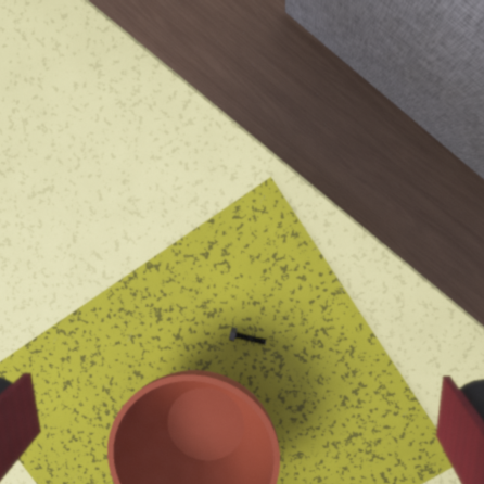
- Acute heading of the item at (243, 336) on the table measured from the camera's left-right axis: 13 deg
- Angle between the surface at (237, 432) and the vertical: 89 deg
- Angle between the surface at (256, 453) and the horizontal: 53 deg
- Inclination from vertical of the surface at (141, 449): 33 deg
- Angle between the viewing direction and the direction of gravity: 8 deg
